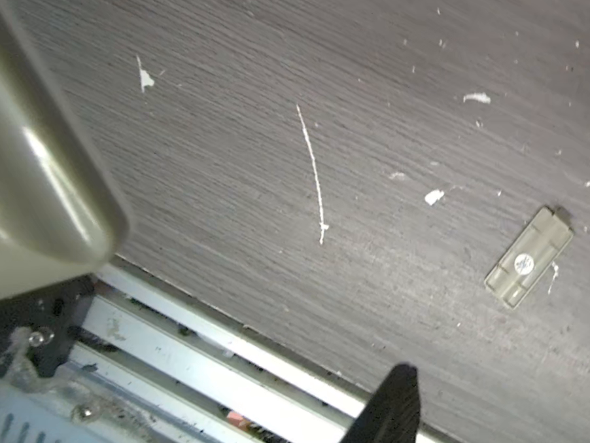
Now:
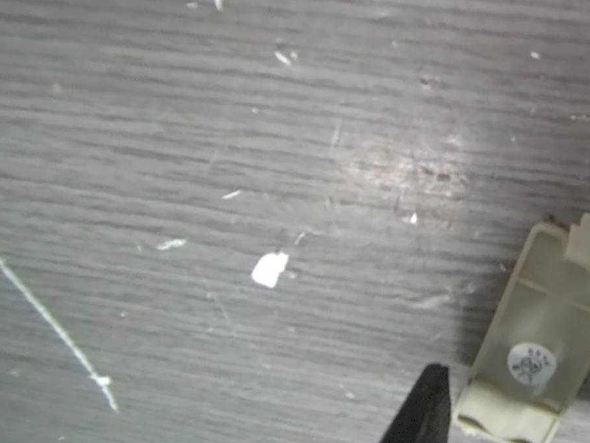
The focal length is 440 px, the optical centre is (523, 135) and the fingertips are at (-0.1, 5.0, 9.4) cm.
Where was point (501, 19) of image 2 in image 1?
[552, 137]
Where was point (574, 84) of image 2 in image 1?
[569, 165]
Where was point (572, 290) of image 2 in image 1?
[548, 236]
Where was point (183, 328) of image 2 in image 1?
[381, 211]
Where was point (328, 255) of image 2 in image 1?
[460, 198]
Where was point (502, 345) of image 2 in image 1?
[515, 253]
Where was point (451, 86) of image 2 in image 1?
[530, 152]
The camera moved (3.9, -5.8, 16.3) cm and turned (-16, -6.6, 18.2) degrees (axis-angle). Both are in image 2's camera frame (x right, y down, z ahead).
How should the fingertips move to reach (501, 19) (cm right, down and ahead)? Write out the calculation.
Match in image 1: (552, 137)
Lens distortion: small
Without the rotation = (552, 137) rotated by (16, 6.6, -18.2) degrees = (584, -6)
Parallax in x = 584 − 501 = 83 px
Pixels from centre = 584 − 523 = 61 px
Depth = (focal length × move right − pixels from centre × move ahead) ÷ parallax = (440 × 3.9 − 61 × 16.3) ÷ 83 = (1716 − 994.3) ÷ 83 = 721.7 ÷ 83 = 8.7 cm
Right of the camera = (x − centre x) × depth ÷ focal length = (501 − 523) × 8.7 ÷ 440 = -0.4 cm
Down from the camera = (y − centre y) × depth ÷ focal length = (19 − 135) × 8.7 ÷ 440 = -2.3 cm
From the fingertips = (right, down, depth) − fingertips = (-0.4, -2.3, 8.7) − (-0.1, 5.0, 9.4) = (-0.3, -7.3, -0.7) cm
Is that point where the fingertips would close? no
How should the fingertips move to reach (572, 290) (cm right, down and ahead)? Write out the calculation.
Match in image 1: (548, 236)
Lens distortion: small
Without the rotation = (548, 236) rotated by (16, 6.6, -18.2) degrees = (609, 93)
Parallax in y = 93 − 290 = -197 px
Pixels from centre = 93 − 135 = -42 px
Depth = (focal length × move down − pixels from centre × move ahead) ÷ parallax = (440 × (-5.8) − (-42) × 16.3) ÷ (-197) = (-2552 − (-684.6)) ÷ (-197) = -1867.4 ÷ (-197) = 9.5 cm
Right of the camera ≈ 1.1 cm
Down from the camera ≈ 3.1 cm
From the fingertips = (right, down, depth) − fingertips = (1.1, 3.1, 9.5) − (-0.1, 5.0, 9.4) = (1.2, -1.9, 0.1) cm
Is that point where the fingertips would close? maybe
